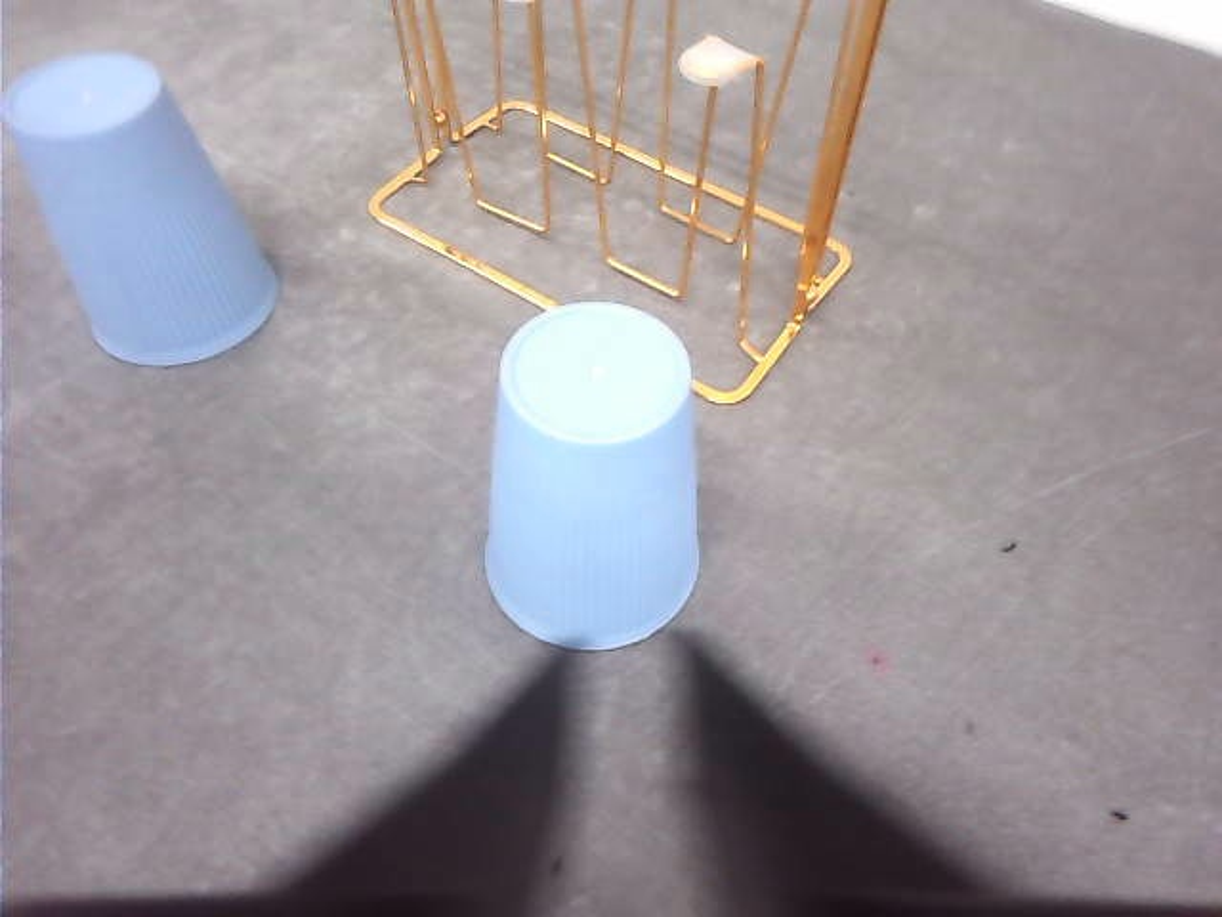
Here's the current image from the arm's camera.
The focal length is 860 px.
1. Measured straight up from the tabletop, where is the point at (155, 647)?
It's 0.0 centimeters up.
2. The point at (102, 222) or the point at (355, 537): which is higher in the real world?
The point at (102, 222) is higher.
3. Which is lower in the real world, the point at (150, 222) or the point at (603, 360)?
It's the point at (150, 222).
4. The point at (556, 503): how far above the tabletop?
Its height is 7.8 centimeters.
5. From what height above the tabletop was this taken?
It's 29.8 centimeters up.
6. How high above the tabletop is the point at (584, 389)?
It's 10.6 centimeters up.
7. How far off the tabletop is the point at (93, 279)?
It's 4.2 centimeters up.
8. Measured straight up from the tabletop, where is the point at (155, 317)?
It's 2.6 centimeters up.
